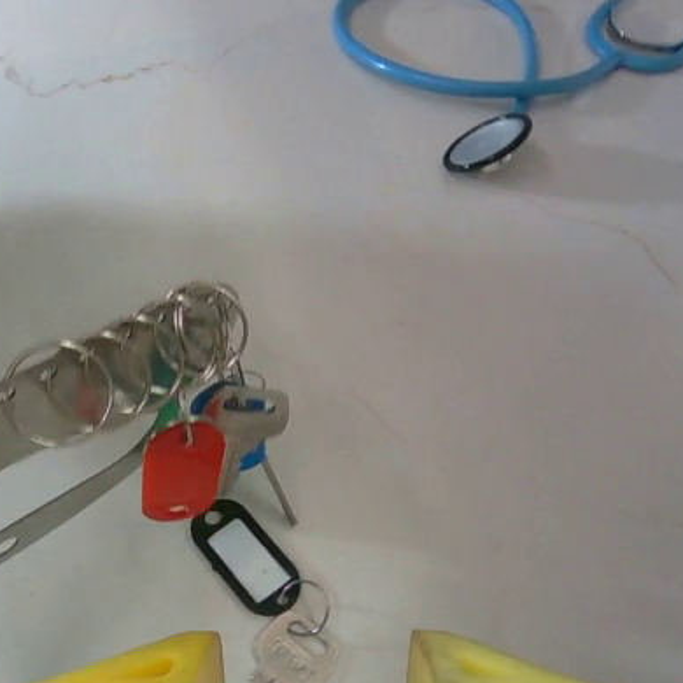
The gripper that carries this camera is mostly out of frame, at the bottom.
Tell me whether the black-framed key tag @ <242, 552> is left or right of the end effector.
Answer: left
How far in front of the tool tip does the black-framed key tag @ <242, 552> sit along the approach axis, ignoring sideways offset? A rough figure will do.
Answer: ~124 mm
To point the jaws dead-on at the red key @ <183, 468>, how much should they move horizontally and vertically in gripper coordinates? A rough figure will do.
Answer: left 35 mm, down 21 mm
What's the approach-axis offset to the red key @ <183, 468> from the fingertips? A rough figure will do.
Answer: ~87 mm
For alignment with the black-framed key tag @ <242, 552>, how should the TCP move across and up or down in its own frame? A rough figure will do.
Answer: left 25 mm, down 76 mm
